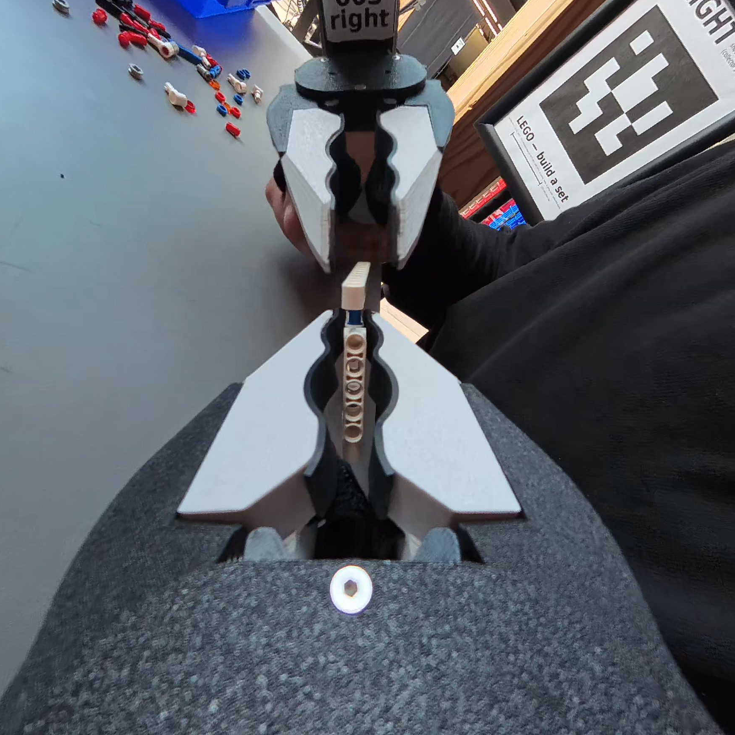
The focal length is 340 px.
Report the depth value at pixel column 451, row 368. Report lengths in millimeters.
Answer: The depth is 335 millimeters.
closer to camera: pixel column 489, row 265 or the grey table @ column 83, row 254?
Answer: Looks like the grey table @ column 83, row 254.
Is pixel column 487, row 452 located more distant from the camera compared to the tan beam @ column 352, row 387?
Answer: no
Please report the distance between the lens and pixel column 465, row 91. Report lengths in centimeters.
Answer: Roughly 64.7 centimeters.
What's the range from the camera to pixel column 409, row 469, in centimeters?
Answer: Around 7.3 centimeters.
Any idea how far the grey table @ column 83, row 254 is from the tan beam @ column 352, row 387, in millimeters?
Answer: ~125 millimeters
